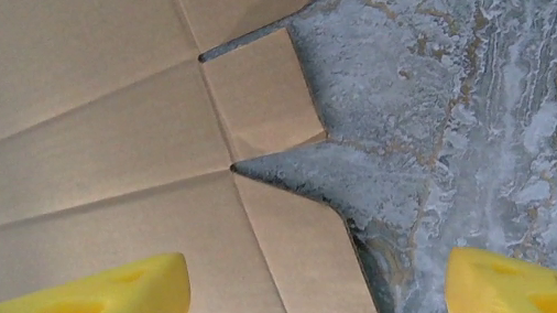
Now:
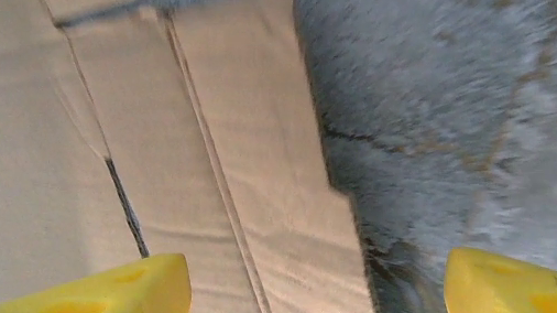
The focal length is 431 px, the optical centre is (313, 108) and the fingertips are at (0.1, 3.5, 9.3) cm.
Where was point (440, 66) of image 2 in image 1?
[402, 92]
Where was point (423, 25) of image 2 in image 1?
[391, 66]
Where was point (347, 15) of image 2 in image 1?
[340, 58]
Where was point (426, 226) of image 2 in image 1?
[392, 206]
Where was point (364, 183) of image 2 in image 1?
[349, 176]
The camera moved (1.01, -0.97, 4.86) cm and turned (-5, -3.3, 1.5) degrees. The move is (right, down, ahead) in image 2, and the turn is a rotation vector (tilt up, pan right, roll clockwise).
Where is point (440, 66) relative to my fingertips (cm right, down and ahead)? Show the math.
Match in image 1: (402, 92)
Lens distortion: small
Corrected for the turn = (402, 92) rotated by (5, 3.3, -1.5) degrees = (428, 51)
Parallax in y = 51 - 66 = -15 px
Pixels from centre = 51 - 108 = -57 px
Depth = (focal length × move down - pixels from centre × move ahead) / parallax = (431 × (-0.97) - (-57) × 4.86) / (-15) = (-418.07 - (-277.02)) / (-15) = -141.05 / (-15) = 9.4 cm
Right of the camera = (x - centre x) × depth / focal length = (440 - 313) × 9.4 / 431 = 2.8 cm
Down from the camera = (y - centre y) × depth / focal length = (66 - 108) × 9.4 / 431 = -0.9 cm
From the fingertips = (right, down, depth) - fingertips = (2.8, -0.9, 9.4) - (0.1, 3.5, 9.3) = (2.7, -4.4, 0.1) cm
Between the fingers? no
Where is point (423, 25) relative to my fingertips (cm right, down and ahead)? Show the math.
Match in image 1: (391, 66)
Lens distortion: small
Corrected for the turn = (391, 66) rotated by (5, 3.3, -1.5) degrees = (416, 24)
Parallax in x = 416 - 423 = -7 px, too small to triangulate
Depth by eye ≈ 9.8 cm
Right of the camera = (x - centre x) × depth / focal length = (423 - 313) × 9.8 / 431 = 2.5 cm
Down from the camera = (y - centre y) × depth / focal length = (25 - 108) × 9.8 / 431 = -1.9 cm
From the fingertips = (right, down, depth) - fingertips = (2.5, -1.9, 9.8) - (0.1, 3.5, 9.3) = (2.4, -5.4, 0.5) cm
Between the fingers? no
